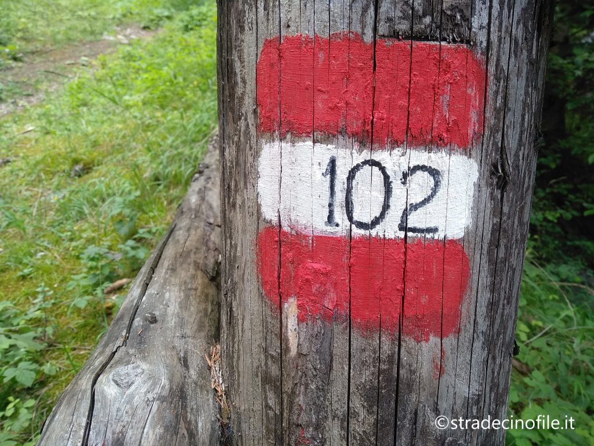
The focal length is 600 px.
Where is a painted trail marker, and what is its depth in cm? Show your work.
Pixel: (368, 180)
Opposite edges: (356, 35), (377, 327)
Size in the image = sqrt((377 - 356)^2 + (327 - 35)^2) = 293 px
Real size ≈ 19.5 cm
Depth = focal length * real size / size in the image = 600 * 19.5 / 293 = 39.9 cm
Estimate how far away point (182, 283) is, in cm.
54.4
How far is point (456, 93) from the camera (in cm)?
38.6
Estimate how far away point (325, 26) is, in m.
0.385
